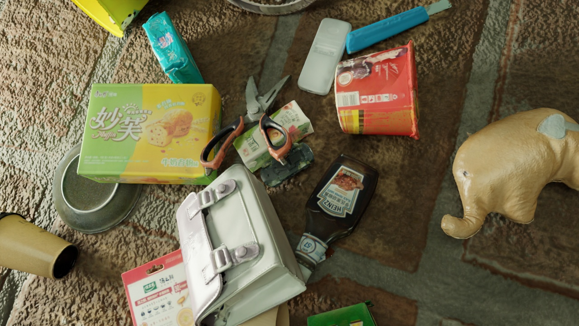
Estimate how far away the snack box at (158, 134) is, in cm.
68.5
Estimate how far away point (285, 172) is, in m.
0.639
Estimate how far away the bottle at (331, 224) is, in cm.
60.1
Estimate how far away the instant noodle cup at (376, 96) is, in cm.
60.8
